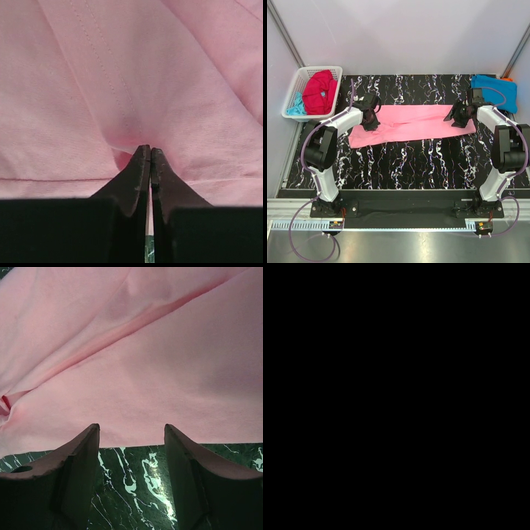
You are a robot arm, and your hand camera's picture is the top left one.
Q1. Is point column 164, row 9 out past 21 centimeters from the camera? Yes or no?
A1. no

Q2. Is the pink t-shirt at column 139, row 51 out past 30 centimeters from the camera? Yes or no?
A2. no

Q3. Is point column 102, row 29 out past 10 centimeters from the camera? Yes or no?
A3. yes

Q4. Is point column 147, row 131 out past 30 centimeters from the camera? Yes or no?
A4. no

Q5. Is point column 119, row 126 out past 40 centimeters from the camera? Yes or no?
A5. no

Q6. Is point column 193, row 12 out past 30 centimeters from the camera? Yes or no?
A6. no

